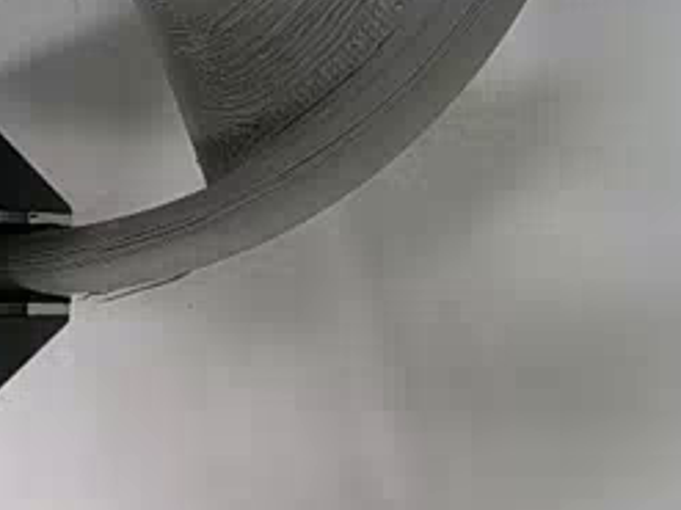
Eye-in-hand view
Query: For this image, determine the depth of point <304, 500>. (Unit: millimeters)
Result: around 240 mm
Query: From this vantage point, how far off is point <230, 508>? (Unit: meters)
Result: around 0.237 m
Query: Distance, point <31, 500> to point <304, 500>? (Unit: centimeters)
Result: around 11.0 cm
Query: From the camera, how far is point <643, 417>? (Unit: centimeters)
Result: around 25.7 cm
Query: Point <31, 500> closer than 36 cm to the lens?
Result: yes
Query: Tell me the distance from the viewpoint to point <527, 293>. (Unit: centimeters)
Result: around 25.7 cm
